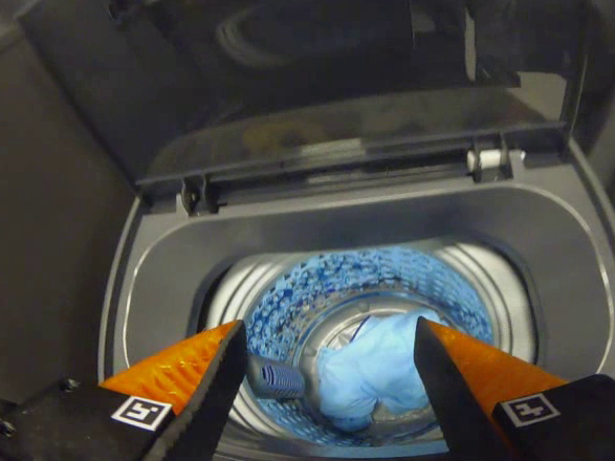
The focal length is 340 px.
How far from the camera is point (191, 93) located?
208 mm

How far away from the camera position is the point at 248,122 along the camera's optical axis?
23.3cm

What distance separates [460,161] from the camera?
24.0 cm

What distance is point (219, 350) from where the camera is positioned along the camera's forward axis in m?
0.12

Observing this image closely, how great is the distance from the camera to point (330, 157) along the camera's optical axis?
10.34 inches

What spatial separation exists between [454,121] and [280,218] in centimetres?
15.3

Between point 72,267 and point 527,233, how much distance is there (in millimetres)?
364

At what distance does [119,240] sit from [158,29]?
0.21m

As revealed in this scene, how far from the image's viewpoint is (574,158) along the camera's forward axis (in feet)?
0.63

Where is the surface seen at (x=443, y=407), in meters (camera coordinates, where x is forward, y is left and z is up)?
(0.099, -0.045, -0.073)

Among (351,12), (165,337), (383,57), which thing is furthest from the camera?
(165,337)

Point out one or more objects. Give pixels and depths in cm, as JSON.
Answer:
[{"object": "washing machine", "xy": [378, 223], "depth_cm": 25.9}]

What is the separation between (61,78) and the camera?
7.27 inches

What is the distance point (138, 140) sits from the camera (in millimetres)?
247

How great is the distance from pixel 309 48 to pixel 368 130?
0.278 feet

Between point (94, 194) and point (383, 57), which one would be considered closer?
point (383, 57)

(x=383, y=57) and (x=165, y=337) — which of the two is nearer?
(x=383, y=57)

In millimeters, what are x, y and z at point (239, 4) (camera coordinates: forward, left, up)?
(146, 41, 139)
